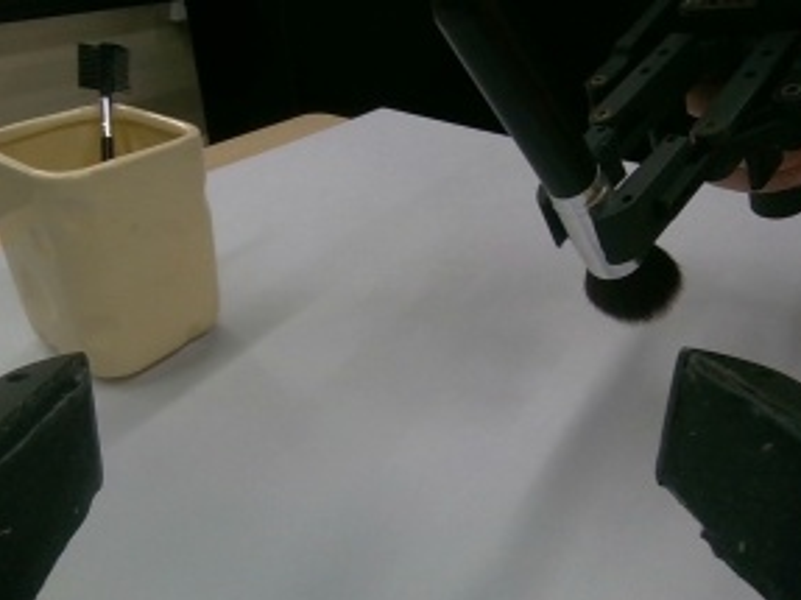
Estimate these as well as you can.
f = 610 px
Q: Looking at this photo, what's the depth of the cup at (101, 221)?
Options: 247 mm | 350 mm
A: 247 mm
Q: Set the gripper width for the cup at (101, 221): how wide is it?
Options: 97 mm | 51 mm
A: 97 mm
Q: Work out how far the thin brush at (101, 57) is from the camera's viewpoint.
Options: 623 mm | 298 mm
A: 298 mm
